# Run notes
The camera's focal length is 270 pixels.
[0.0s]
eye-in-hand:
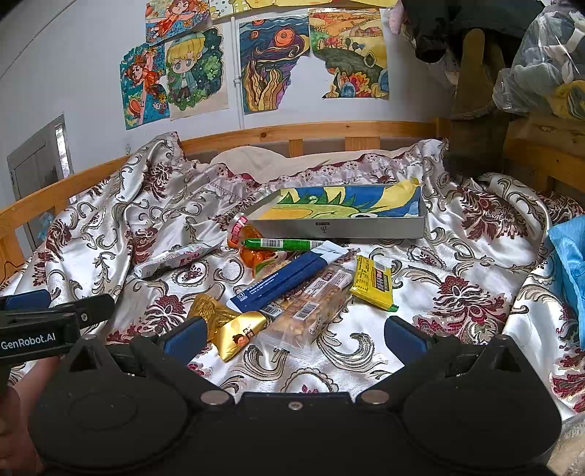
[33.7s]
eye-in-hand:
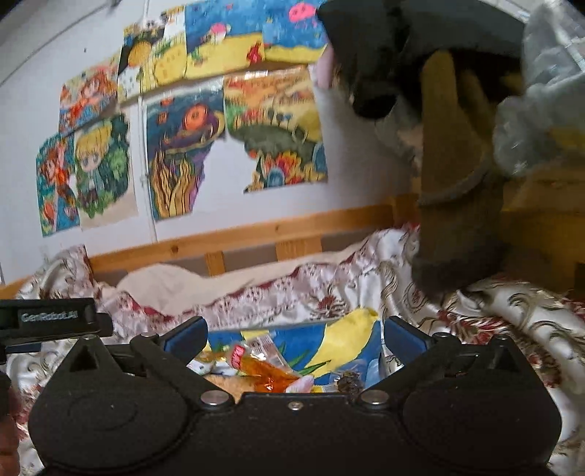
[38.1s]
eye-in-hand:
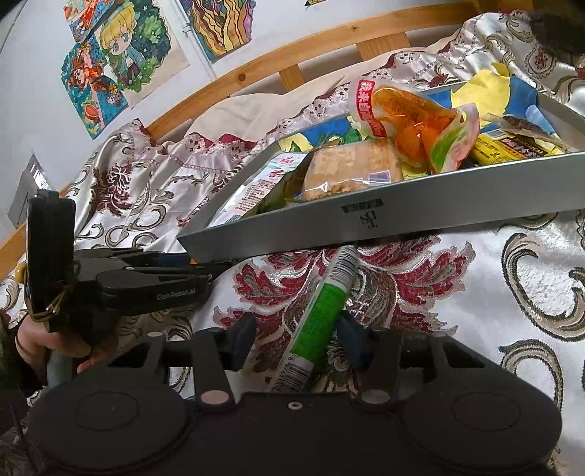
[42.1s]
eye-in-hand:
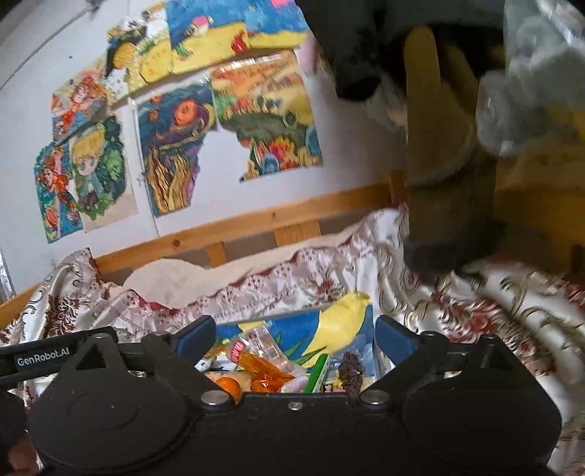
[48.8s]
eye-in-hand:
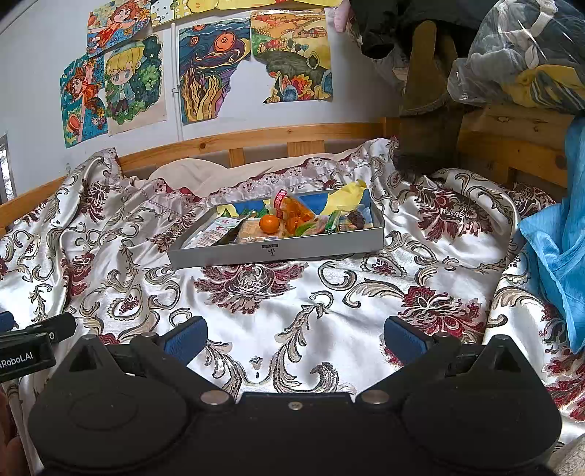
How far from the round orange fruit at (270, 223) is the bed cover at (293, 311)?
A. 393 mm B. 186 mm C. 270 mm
B
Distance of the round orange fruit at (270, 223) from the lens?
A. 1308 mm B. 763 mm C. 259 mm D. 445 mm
D
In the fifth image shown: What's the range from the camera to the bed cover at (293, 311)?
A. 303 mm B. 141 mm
A
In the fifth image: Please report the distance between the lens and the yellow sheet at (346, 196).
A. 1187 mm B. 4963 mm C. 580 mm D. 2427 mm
C
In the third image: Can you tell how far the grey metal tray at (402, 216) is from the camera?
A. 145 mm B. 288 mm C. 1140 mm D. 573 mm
A
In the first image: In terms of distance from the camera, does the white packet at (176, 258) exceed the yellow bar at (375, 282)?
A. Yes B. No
A
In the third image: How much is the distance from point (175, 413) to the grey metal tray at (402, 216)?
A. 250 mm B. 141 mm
B
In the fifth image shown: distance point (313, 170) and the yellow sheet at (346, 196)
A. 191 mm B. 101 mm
A
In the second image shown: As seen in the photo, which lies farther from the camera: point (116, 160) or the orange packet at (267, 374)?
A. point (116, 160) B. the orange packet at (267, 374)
A
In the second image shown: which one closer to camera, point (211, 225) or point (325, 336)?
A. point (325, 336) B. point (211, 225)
A
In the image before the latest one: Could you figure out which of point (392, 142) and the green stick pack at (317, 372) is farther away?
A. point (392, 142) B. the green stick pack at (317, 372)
A
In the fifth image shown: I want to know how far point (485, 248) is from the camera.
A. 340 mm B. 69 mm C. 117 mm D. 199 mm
A
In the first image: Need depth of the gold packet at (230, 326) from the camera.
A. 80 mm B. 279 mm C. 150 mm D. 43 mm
B
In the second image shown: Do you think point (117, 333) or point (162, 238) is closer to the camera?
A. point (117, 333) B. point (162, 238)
A
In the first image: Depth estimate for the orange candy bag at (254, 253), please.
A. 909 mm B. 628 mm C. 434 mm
C
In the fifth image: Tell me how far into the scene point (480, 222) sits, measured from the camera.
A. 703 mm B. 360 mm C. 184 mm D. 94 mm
B
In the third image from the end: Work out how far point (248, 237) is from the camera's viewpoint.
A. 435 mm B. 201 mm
B
